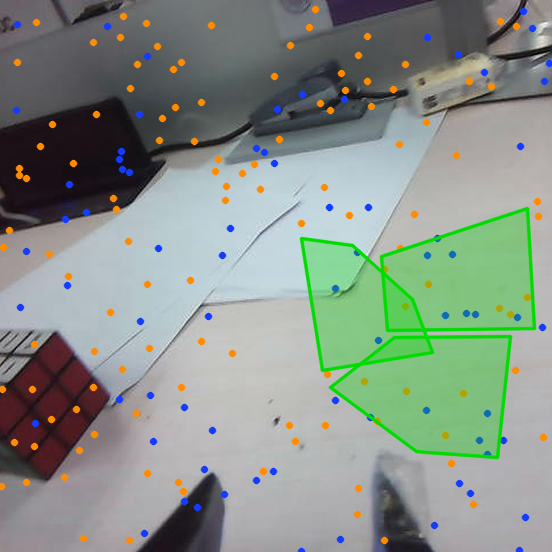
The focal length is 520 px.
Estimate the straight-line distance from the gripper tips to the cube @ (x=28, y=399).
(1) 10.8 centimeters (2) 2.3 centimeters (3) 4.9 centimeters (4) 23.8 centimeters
4
